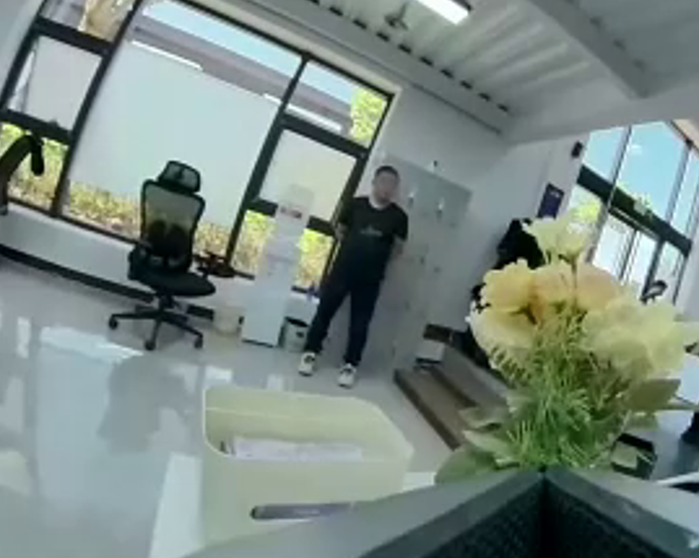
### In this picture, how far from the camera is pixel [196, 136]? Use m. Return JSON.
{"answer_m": 3.7}

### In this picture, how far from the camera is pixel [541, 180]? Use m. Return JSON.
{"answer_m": 4.1}

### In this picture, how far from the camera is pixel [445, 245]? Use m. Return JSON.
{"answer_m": 3.5}

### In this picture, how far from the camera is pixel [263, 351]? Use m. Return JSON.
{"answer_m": 3.3}

